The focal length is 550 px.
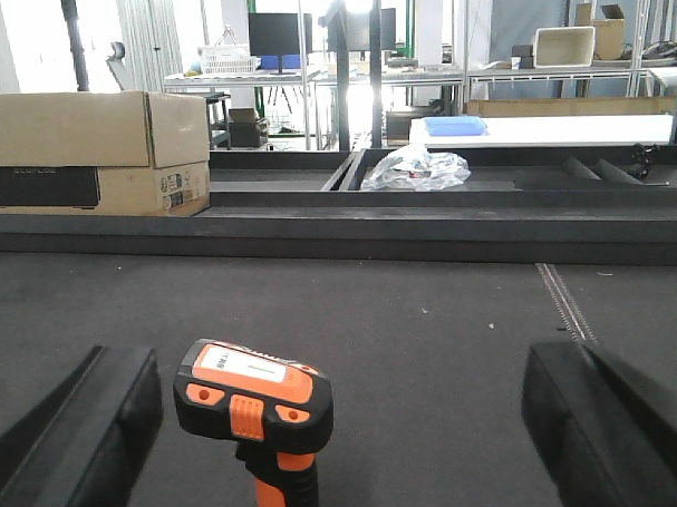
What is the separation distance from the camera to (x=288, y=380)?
1.215 ft

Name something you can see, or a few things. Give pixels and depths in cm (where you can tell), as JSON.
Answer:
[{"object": "blue tray", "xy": [456, 126]}, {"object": "dark panel", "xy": [41, 187], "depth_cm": 106.6}, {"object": "scanner gun", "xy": [257, 412], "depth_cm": 34.5}, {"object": "clear plastic bag", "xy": [416, 168]}]

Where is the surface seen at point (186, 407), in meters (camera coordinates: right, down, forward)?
(-0.092, 0.094, 0.343)

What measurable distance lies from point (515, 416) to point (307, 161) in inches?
52.71

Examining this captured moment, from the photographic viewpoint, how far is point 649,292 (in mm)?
811

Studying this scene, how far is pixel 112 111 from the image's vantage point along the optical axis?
38.92 inches

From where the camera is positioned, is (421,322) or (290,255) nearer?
(421,322)

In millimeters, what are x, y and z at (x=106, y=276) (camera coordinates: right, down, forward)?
(-393, 39, 945)

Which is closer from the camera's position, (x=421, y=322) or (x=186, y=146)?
(x=421, y=322)

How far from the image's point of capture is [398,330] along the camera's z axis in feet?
2.44

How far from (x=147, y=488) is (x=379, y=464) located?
0.21 m

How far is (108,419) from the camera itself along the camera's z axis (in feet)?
0.30

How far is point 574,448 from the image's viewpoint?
9.1 centimetres

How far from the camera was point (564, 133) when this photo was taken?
2.05 metres

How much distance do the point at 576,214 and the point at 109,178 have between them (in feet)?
2.92

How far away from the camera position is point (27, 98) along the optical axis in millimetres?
1005

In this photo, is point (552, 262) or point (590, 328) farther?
point (552, 262)

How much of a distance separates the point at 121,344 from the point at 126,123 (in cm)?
44.4
